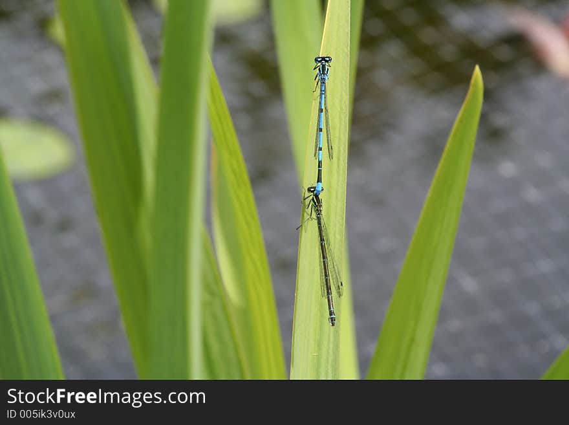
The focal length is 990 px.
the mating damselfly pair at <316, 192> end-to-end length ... 2.5 inches
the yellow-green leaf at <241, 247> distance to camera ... 10.1 inches
